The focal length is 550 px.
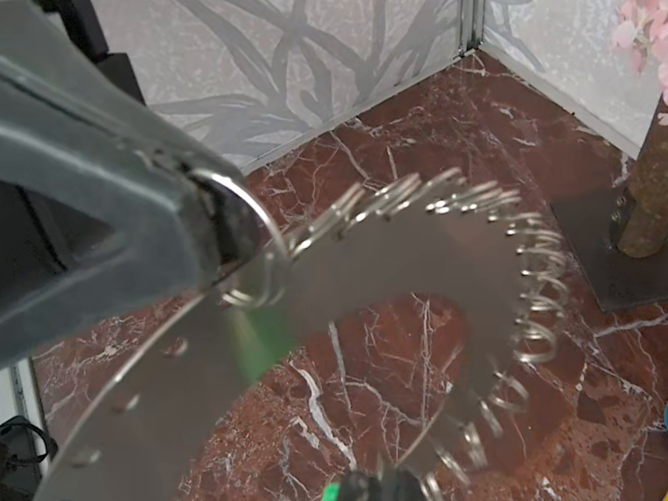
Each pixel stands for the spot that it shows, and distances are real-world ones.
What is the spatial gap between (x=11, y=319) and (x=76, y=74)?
0.046 metres

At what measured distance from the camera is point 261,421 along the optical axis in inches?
22.12

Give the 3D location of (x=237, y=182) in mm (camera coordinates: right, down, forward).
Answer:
(-15, -10, 89)

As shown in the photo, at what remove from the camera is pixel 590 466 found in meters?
0.492

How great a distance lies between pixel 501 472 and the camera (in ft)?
1.646

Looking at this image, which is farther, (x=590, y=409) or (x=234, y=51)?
(x=234, y=51)

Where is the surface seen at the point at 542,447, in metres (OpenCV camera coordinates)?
(0.187, 0.161, 0.507)

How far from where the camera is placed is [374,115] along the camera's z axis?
77.4 centimetres

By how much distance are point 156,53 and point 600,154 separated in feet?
1.840

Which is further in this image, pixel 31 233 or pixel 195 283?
pixel 31 233

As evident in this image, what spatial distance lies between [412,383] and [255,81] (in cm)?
42.3

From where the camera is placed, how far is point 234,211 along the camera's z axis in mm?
90

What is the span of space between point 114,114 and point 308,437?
485mm

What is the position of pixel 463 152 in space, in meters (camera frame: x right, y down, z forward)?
(0.171, -0.123, 0.711)

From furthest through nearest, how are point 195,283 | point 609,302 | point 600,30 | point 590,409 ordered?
1. point 600,30
2. point 609,302
3. point 590,409
4. point 195,283

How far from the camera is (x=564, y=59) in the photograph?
2.402 ft

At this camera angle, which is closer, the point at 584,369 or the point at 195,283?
the point at 195,283

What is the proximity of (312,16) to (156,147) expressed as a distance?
2.258ft

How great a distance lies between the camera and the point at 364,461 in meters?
0.527

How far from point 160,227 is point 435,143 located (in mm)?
672

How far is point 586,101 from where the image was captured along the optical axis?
0.727 metres

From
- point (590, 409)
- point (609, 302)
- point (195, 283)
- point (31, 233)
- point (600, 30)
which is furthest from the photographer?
point (600, 30)

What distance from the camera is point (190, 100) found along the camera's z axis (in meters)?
0.713
